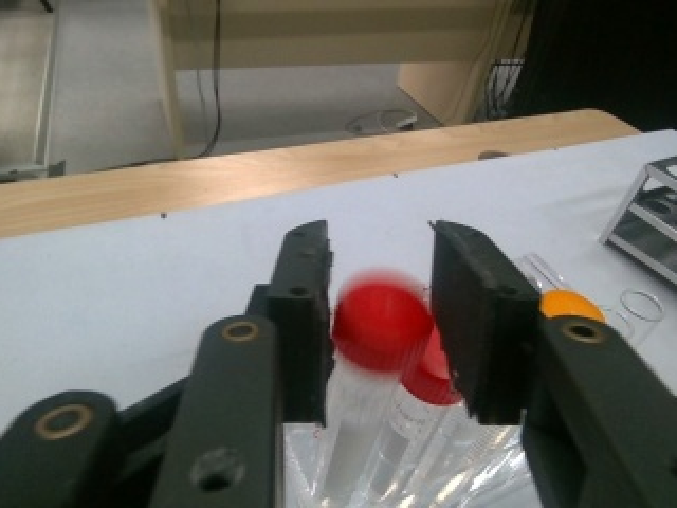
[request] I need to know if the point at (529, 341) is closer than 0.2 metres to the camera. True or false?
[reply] True.
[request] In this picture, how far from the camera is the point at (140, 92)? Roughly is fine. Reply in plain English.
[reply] Around 2.0 metres.
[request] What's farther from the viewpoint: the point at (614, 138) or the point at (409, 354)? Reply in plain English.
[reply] the point at (614, 138)
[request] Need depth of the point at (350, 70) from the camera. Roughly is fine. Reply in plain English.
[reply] I'd estimate 2.4 metres.
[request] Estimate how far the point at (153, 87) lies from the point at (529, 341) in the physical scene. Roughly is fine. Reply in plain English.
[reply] It's about 2.3 metres.
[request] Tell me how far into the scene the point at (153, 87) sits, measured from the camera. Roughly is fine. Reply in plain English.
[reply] Estimated at 2.0 metres.
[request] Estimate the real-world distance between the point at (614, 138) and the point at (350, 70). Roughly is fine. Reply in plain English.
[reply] Close to 2.1 metres.
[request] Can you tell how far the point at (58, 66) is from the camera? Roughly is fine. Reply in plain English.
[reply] Depth: 2.1 metres.
